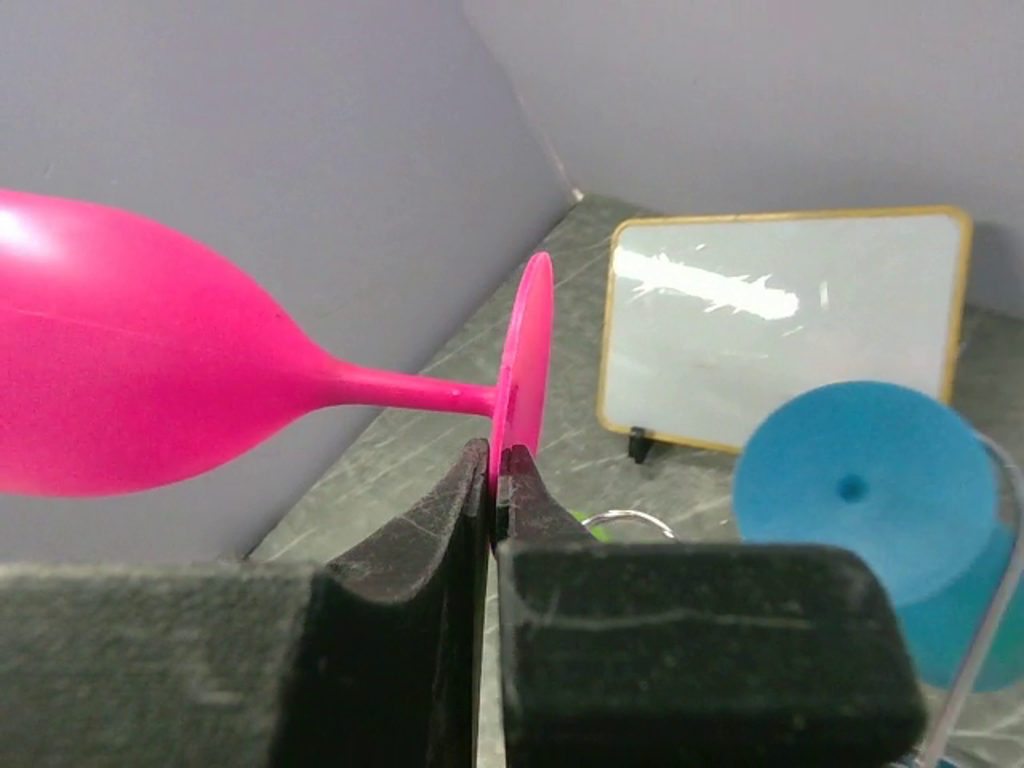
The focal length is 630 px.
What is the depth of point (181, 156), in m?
0.645
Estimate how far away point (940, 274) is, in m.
0.464
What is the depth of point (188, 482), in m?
0.793
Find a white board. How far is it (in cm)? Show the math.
Position in the image: (738, 312)
Edges: (605, 339), (958, 324)
Apparent size = √((958 - 605)² + (339 - 324)²) = 353 px
Physical size ≈ 29.8 cm
Depth = focal length × physical size / apparent size = 630 × 29.8 / 353 = 53.2 cm
